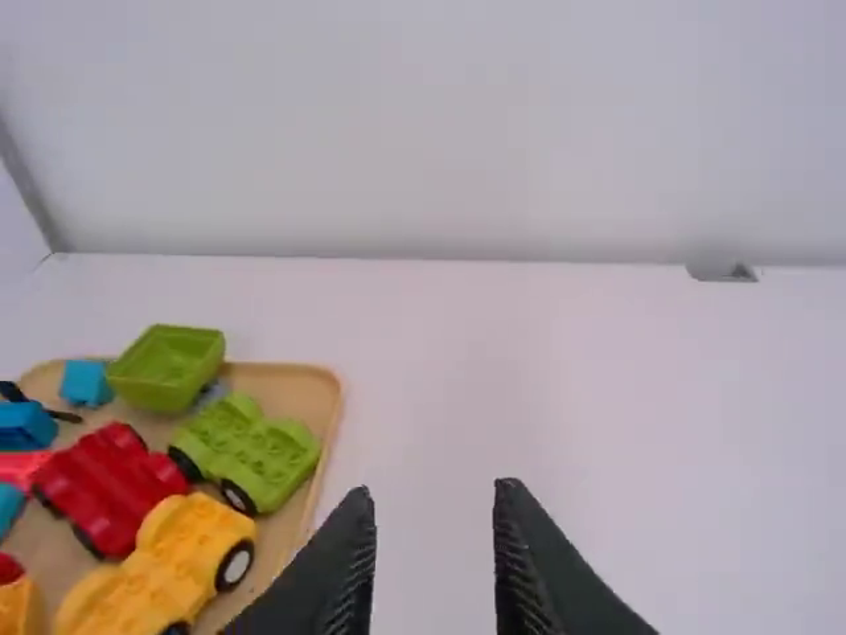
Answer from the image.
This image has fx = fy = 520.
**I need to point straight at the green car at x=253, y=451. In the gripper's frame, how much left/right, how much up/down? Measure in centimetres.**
left: 11.9 centimetres / down: 15.2 centimetres

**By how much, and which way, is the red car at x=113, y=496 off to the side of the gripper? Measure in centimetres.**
left: 19.4 centimetres

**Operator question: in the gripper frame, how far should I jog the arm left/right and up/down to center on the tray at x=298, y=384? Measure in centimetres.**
left: 11.0 centimetres / down: 15.5 centimetres

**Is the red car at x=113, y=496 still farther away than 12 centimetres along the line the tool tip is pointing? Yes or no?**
yes

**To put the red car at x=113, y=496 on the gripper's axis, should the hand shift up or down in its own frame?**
down

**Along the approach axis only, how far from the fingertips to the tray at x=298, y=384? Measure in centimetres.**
28.1 centimetres

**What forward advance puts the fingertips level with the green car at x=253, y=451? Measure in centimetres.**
19.5 centimetres

